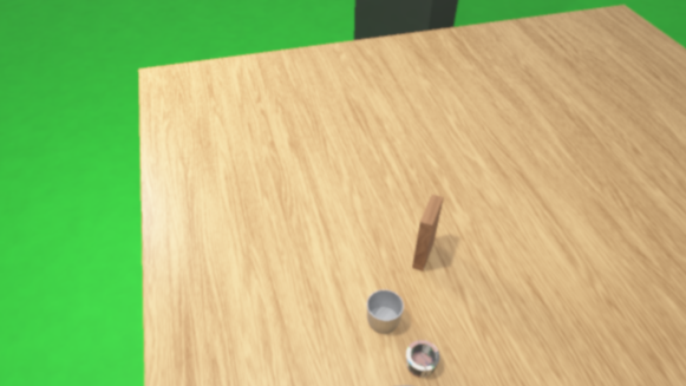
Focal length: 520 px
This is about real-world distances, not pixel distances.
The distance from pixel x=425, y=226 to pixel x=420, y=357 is 6 inches.
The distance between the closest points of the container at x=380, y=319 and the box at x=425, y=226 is 3 inches.
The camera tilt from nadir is 46°.
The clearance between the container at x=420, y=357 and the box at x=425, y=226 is 5 inches.
